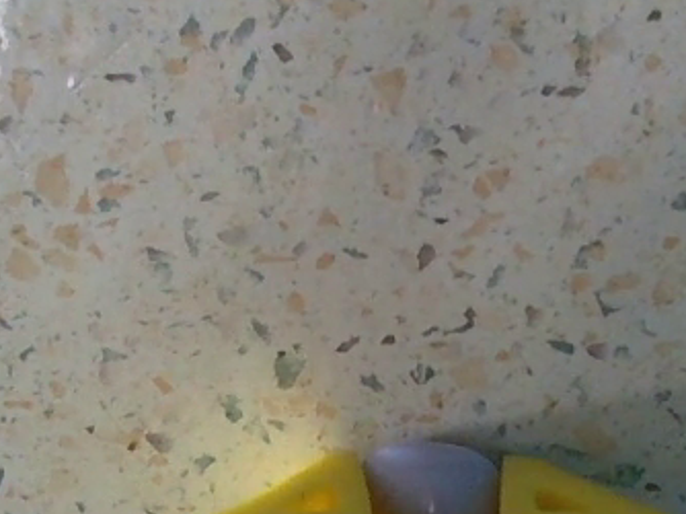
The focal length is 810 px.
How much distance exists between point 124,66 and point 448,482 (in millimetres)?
55

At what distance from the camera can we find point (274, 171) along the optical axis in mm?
88

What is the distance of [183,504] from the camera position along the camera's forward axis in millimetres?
100

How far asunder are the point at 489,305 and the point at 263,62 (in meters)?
0.04

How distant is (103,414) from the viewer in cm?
9.8

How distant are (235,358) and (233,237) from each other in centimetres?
1.4

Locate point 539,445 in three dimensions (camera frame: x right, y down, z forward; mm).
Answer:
(23, 22, 93)

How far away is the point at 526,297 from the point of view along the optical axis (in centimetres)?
8.9

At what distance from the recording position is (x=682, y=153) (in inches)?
3.25

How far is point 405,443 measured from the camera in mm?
94

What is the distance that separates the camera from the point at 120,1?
0.277 ft

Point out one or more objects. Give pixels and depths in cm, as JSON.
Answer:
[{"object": "tiny pale lavender-white earbud", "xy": [426, 496], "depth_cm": 8.5}]

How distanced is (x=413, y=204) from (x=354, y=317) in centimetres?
1.5

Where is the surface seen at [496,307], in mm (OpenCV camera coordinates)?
(17, 6, 89)

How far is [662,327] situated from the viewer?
0.289 feet
